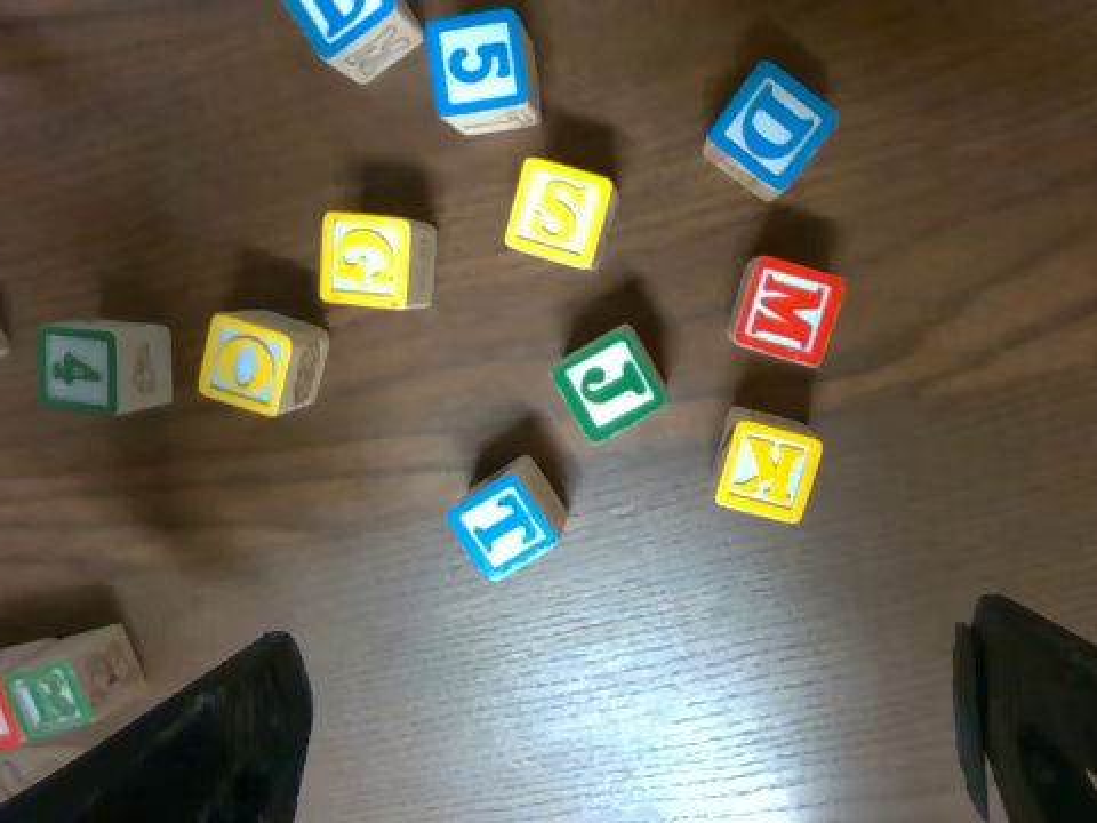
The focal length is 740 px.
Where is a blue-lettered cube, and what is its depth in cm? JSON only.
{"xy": [481, 56], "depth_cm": 23.5}
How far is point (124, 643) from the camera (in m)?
0.306
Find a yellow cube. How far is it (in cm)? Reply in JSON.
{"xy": [563, 209], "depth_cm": 24.1}
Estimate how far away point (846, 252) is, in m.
0.265
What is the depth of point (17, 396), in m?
0.295
